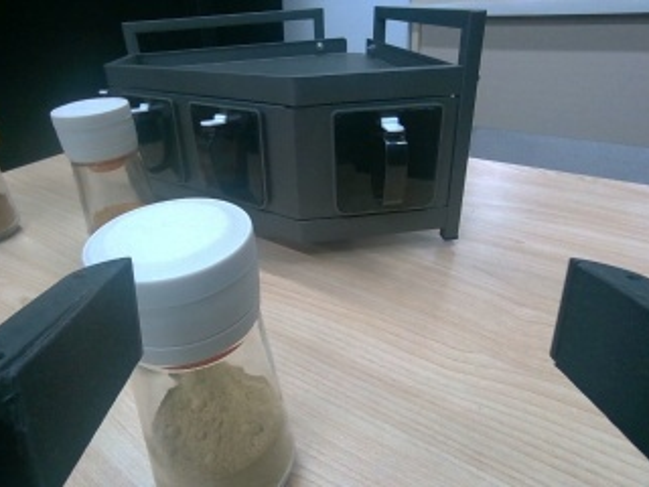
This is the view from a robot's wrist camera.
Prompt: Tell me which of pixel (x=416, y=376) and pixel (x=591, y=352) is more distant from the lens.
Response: Pixel (x=416, y=376)

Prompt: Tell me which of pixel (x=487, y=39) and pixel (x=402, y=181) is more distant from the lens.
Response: Pixel (x=487, y=39)

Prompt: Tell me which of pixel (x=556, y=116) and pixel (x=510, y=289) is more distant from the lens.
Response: Pixel (x=556, y=116)

